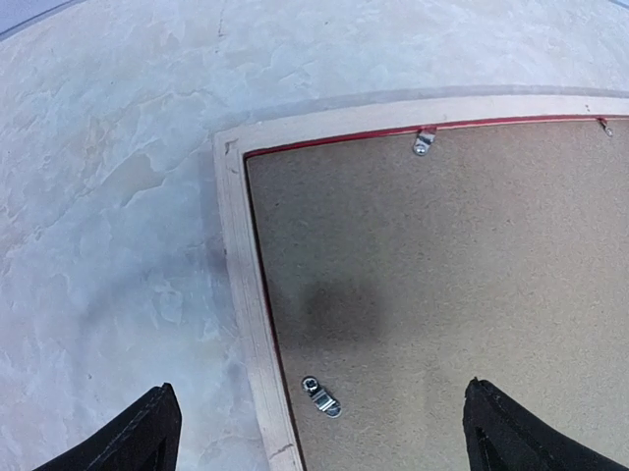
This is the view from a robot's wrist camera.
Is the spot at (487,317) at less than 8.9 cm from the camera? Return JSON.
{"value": false}
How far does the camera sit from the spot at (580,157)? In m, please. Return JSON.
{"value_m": 0.182}
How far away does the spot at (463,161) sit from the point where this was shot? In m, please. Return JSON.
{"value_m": 0.178}
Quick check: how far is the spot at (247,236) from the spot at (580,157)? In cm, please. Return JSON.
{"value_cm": 21.8}
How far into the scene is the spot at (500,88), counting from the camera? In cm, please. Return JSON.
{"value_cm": 19.9}
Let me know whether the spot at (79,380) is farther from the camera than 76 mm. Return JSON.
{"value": true}
